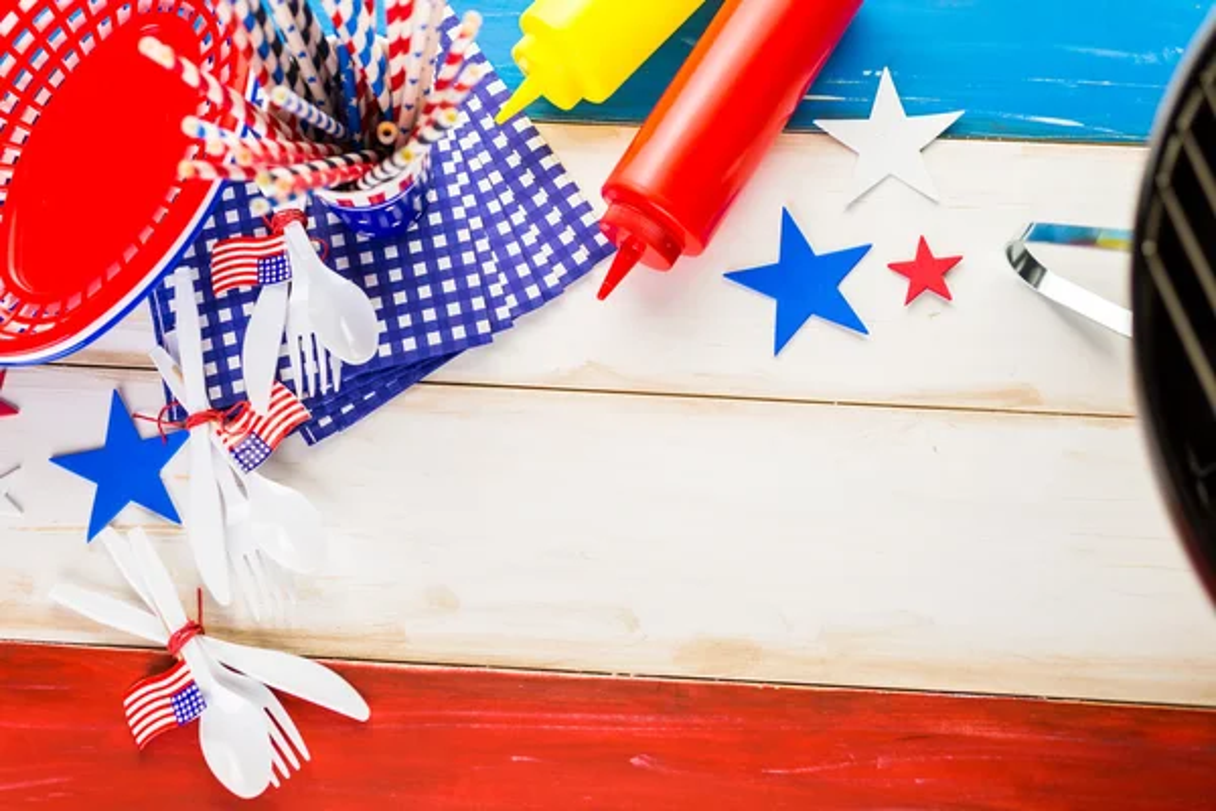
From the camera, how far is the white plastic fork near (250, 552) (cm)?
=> 87.2
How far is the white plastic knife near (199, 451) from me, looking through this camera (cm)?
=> 86.7
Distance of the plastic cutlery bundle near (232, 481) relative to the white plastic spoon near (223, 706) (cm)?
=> 12.1
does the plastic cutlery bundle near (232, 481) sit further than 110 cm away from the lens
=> no
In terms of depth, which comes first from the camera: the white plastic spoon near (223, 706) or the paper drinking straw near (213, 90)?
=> paper drinking straw
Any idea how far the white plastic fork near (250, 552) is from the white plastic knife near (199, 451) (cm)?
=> 6.2
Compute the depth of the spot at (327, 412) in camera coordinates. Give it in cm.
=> 87.7
